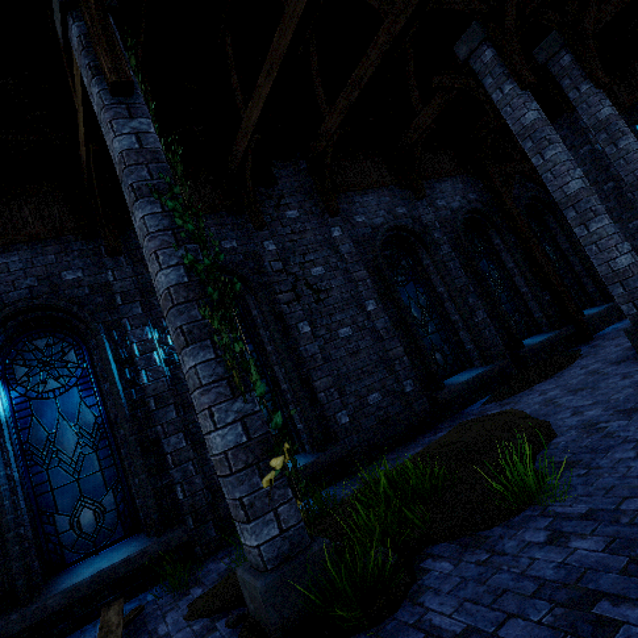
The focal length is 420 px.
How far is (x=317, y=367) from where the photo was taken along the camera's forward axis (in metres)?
8.57

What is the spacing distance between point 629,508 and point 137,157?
5257 mm

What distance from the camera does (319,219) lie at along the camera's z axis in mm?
9946

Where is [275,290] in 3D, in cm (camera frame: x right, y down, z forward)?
(-92, -62, 873)

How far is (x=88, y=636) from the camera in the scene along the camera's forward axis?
17.7 feet

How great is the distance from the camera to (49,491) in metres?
6.41

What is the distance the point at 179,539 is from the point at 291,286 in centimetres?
496

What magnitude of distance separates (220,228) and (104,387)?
3.88 metres

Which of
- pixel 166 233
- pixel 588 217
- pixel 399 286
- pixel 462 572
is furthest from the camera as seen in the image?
pixel 399 286

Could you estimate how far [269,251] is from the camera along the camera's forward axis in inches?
353

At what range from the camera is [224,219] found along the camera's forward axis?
8.83m

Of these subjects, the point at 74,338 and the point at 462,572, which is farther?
the point at 74,338

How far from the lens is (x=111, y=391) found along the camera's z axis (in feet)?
22.3

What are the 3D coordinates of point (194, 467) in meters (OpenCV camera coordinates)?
(-2.07, 2.43, 6.98)

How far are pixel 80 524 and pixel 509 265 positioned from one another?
1192cm

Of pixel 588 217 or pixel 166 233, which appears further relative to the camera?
pixel 588 217

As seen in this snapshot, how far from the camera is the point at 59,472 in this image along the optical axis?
653cm

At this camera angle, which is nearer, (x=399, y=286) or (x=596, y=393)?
(x=596, y=393)

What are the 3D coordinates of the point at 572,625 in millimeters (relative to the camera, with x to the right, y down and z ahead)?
(1357, 1640, 2457)

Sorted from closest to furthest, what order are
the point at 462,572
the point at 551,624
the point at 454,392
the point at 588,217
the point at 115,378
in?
1. the point at 551,624
2. the point at 462,572
3. the point at 115,378
4. the point at 588,217
5. the point at 454,392

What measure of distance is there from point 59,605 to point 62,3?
731 cm

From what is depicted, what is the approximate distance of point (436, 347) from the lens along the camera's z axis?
10.7m

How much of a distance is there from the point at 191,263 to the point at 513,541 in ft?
11.9
